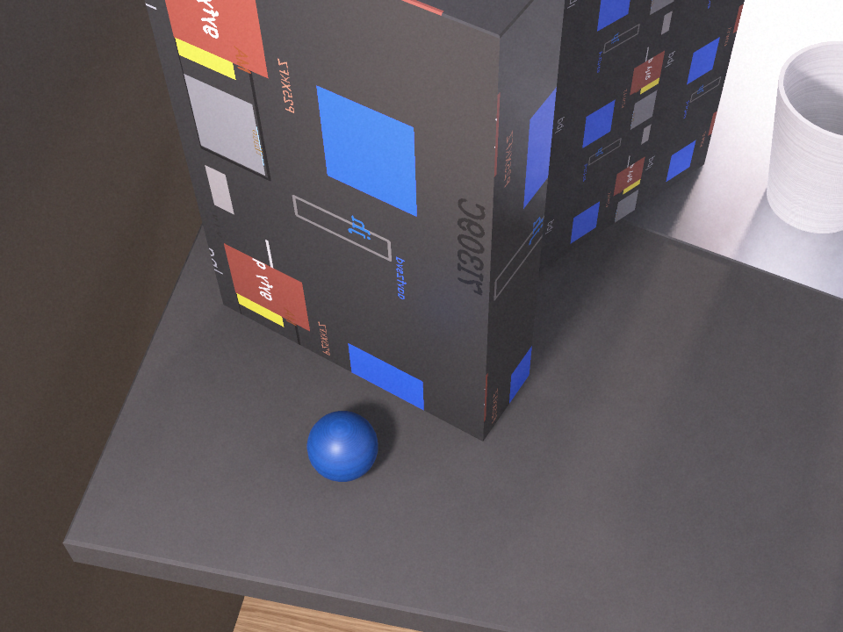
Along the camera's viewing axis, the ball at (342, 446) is 63.6 centimetres out.
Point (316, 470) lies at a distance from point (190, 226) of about 48.9 centimetres.
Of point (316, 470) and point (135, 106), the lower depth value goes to point (316, 470).
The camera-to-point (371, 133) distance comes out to 52.7 centimetres.
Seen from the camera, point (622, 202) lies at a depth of 76.0 centimetres.
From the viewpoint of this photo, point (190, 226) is 108.0 centimetres away.
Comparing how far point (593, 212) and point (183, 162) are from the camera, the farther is point (183, 162).
